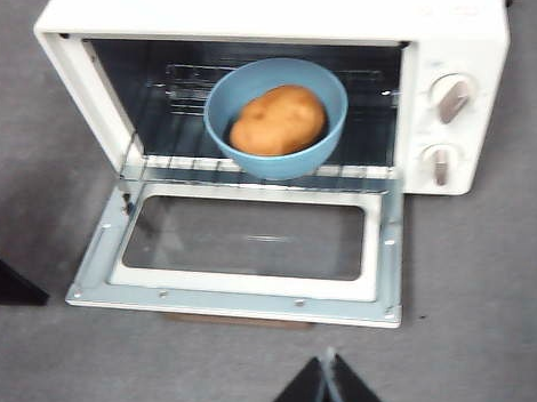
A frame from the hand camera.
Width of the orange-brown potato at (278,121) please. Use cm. around 5.6 centimetres
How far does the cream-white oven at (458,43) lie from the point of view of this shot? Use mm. around 369 millimetres
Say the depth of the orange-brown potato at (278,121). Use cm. around 42.4 centimetres
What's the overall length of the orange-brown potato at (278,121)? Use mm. around 86 millimetres
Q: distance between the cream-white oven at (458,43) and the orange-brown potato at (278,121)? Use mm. around 150 millimetres
